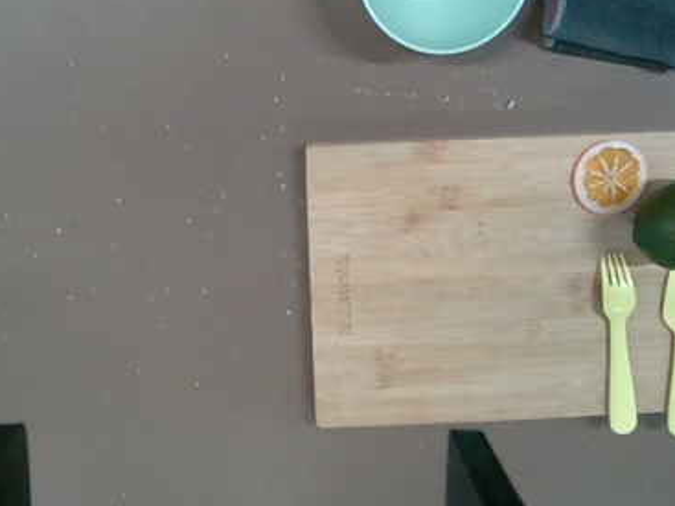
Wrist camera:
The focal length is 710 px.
Calculate the distance from the spot at pixel (x=240, y=442) to the spot at pixel (x=94, y=299).
(A) 0.121 m (B) 0.174 m (C) 0.251 m (D) 0.362 m
=> B
From the camera, how far is the spot at pixel (x=94, y=299)?
(A) 1.181 m (B) 0.573 m (C) 2.433 m (D) 5.010 m
=> B
From this vantage point, how far off is the spot at pixel (x=541, y=234)?
(A) 0.565 m (B) 0.291 m
=> A
Check whether the distance from the camera to the spot at pixel (x=208, y=306) is below 0.3 m.
(A) Yes (B) No
=> B
